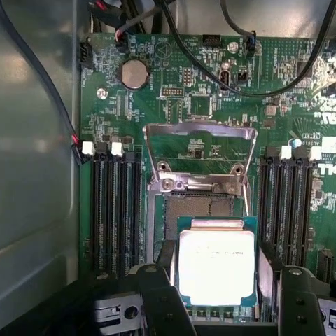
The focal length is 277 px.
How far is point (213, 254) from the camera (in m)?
0.140
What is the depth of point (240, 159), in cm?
20.5
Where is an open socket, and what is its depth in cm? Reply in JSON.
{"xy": [202, 204], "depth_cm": 20.2}
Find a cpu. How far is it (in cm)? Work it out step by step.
Pixel: (216, 265)
Edge pixels: (216, 306), (217, 217)
Apparent span = √((217 − 216)² + (306 − 217)²) = 89 px
Actual span ≈ 4.5 cm
Distance from the camera = focal length × actual span / apparent span = 277 × 4.5 / 89 = 14.0 cm
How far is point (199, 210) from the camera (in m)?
0.202
